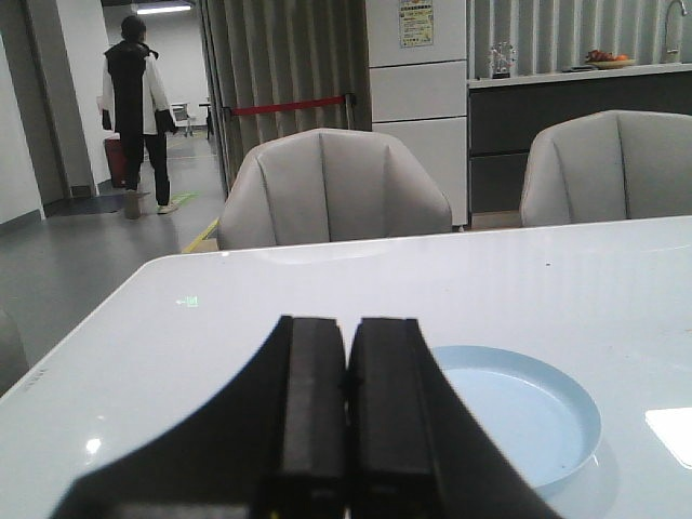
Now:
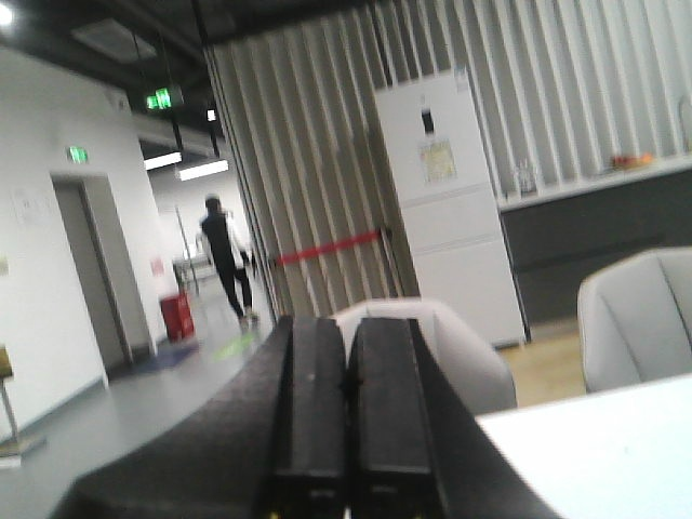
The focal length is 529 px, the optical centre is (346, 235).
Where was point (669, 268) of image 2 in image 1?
[625, 127]
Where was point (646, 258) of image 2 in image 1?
[605, 115]
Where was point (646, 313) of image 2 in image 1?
[592, 166]
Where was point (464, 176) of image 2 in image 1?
[440, 46]
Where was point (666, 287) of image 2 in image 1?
[618, 145]
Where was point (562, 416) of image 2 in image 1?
[493, 239]
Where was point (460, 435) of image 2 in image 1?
on the gripper
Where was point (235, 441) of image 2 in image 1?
on the gripper
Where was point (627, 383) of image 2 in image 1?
[559, 227]
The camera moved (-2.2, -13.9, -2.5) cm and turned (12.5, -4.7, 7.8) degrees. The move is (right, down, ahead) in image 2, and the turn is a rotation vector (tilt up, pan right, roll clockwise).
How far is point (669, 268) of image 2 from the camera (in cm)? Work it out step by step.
Match in image 1: (625, 127)
Lens distortion: small
Corrected for the turn = (625, 127) rotated by (-12.5, 4.7, -7.8) degrees = (664, 201)
Parallax in y = 201 − 268 = -67 px
Pixels from centre = 201 − 235 = -34 px
Depth = (focal length × move down − pixels from centre × move ahead) / parallax = (529 × (-13.9) − (-34) × (-2.5)) / (-67) = (-7353.1 − 85) / (-67) = -7438.1 / (-67) = 111.0 cm
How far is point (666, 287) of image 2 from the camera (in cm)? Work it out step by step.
Match in image 1: (618, 145)
Lens distortion: small
Corrected for the turn = (618, 145) rotated by (-12.5, 4.7, -7.8) degrees = (661, 220)
Parallax in y = 220 − 287 = -67 px
Pixels from centre = 220 − 235 = -15 px
Depth = (focal length × move down − pixels from centre × move ahead) / parallax = (529 × (-13.9) − (-15) × (-2.5)) / (-67) = (-7353.1 − 37.5) / (-67) = -7390.6 / (-67) = 110.3 cm
